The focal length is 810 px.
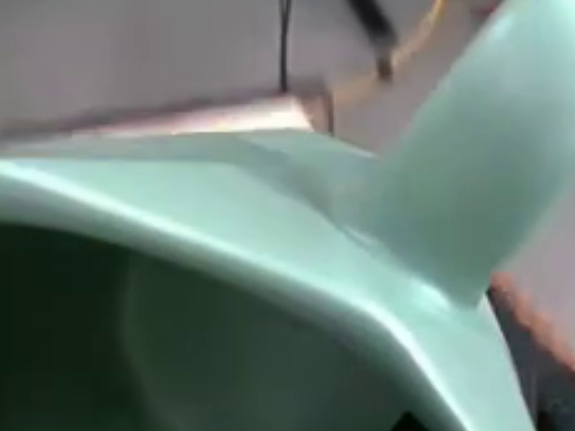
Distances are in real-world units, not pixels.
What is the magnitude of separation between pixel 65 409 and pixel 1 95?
7.393 ft

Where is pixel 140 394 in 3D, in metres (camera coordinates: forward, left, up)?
(0.138, 0.024, -0.030)

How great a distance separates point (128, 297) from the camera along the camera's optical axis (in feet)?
0.447

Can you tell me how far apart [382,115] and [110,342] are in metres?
2.088

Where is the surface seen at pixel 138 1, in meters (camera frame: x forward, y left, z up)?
(2.613, 0.439, 0.648)

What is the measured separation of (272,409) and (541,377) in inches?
2.19

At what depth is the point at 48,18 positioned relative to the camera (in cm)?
253.7

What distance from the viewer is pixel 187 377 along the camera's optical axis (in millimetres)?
138

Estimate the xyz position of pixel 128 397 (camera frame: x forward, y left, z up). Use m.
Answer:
(0.137, 0.025, -0.030)

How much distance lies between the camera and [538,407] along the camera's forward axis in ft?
0.279

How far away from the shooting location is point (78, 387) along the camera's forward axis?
0.133 metres

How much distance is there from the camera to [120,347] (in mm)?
137

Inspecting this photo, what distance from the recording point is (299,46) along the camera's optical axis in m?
2.437

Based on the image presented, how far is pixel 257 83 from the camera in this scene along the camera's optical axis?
7.483 feet

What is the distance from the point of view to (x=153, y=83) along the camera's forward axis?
2.282 m
